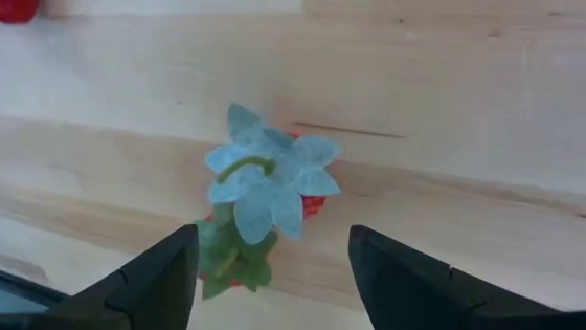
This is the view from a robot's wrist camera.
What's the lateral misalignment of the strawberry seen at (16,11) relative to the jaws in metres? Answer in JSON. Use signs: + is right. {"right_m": -0.095}
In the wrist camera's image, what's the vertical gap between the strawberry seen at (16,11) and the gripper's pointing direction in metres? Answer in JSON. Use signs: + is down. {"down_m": -0.071}
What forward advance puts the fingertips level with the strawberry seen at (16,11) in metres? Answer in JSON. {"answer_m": 0.038}
